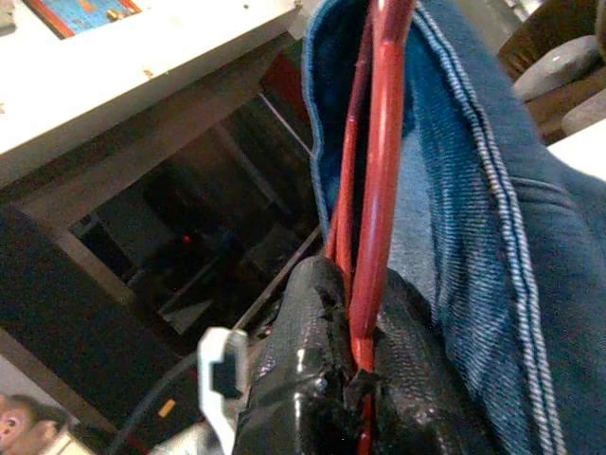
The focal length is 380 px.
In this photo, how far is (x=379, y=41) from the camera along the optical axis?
0.206ft

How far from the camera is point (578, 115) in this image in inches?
36.83

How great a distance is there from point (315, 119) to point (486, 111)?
6.0 centimetres

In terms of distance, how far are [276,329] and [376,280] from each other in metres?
0.02

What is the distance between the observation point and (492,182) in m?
0.07

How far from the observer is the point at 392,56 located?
2.41 inches

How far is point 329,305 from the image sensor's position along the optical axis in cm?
6.8

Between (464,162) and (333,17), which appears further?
(333,17)

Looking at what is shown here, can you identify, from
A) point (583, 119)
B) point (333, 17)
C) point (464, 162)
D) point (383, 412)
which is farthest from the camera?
point (583, 119)

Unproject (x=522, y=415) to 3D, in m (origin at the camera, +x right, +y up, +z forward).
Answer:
(0.035, -0.031, 0.061)

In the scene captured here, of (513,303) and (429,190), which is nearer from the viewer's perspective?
(513,303)

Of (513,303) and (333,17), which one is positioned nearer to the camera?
(513,303)

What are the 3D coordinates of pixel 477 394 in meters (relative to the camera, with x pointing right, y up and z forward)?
(0.030, -0.029, 0.066)

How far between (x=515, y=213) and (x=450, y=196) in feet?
0.05

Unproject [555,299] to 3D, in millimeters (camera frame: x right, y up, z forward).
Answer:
(47, -14, 71)

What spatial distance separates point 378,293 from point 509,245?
0.089 ft

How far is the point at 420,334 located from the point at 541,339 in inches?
0.79

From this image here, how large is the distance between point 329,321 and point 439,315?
27 millimetres

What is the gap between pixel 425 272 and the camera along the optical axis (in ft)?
0.31

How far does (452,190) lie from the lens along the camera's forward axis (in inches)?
3.22

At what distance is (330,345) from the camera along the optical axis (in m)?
0.06

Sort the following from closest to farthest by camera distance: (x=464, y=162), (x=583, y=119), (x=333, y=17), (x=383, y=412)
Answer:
(x=383, y=412)
(x=464, y=162)
(x=333, y=17)
(x=583, y=119)

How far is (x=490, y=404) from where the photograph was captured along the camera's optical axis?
0.07m
